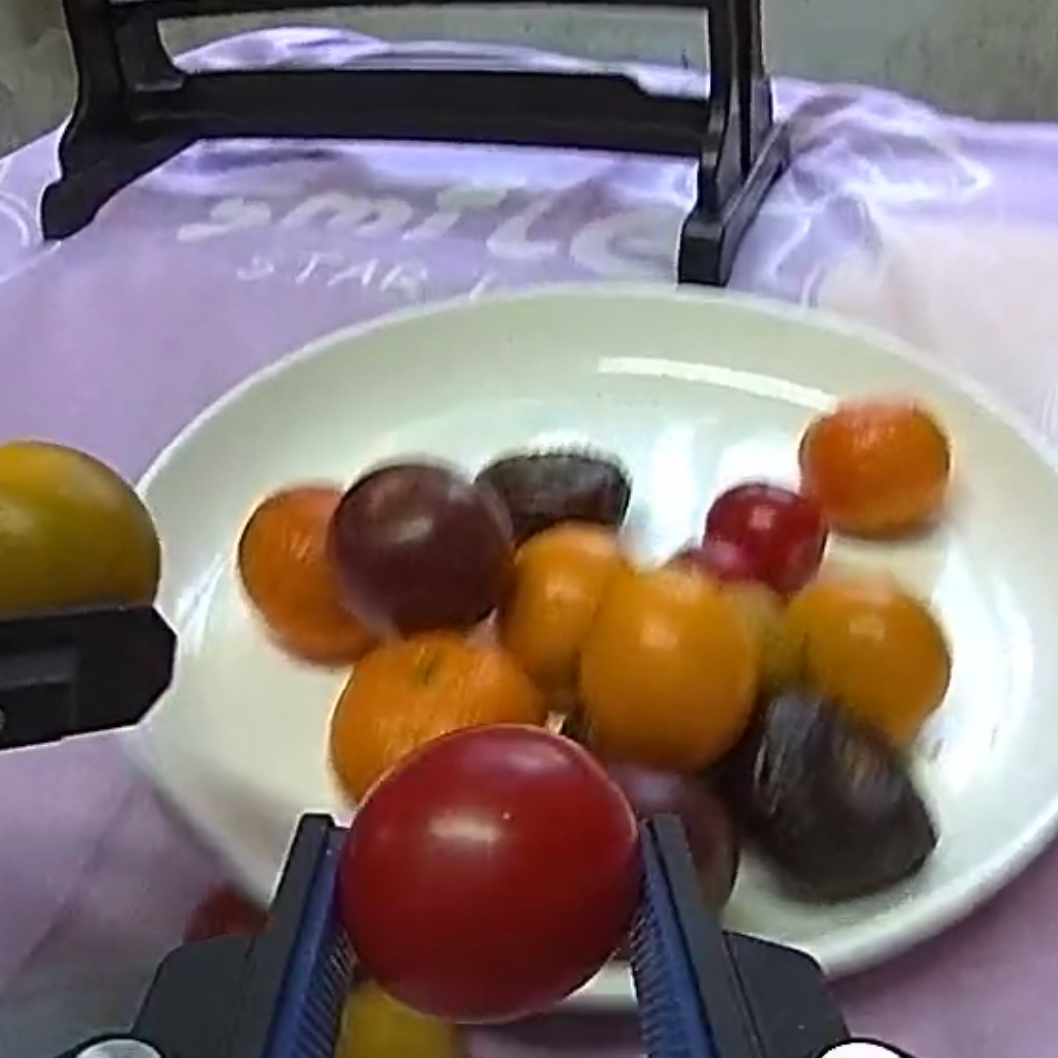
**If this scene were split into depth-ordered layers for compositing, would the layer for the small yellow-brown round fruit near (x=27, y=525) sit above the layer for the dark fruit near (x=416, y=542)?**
Yes.

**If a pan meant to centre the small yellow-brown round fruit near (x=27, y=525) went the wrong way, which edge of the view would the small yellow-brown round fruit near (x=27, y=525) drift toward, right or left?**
Left.

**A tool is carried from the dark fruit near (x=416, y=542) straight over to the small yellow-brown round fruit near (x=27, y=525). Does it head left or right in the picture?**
Left.

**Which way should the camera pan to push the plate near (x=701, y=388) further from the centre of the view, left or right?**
Left.

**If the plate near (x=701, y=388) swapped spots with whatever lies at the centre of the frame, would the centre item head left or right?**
Right.

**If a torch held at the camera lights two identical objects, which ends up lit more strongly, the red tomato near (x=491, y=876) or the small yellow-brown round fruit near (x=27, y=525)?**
The red tomato.

